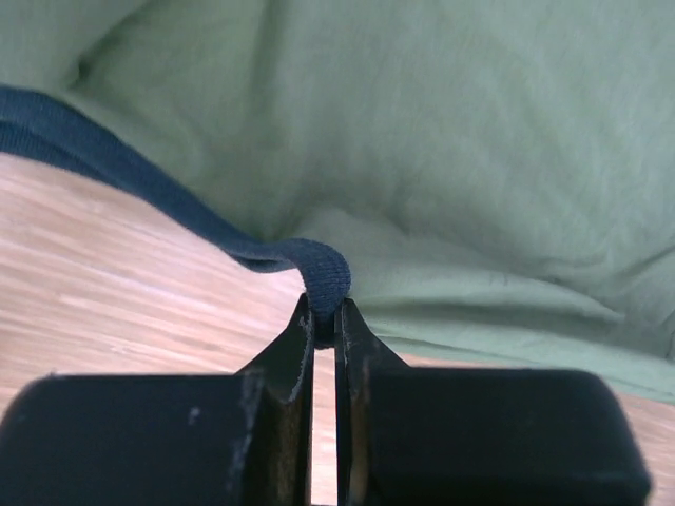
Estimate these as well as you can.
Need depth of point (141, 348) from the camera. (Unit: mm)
228 millimeters.
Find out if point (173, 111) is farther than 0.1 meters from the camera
Yes.
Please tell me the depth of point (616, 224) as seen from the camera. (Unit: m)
0.315 meters.
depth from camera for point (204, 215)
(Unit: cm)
21.0 centimeters.
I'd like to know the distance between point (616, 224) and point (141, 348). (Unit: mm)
343 millimeters.
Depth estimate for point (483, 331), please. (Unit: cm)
29.4 centimeters.
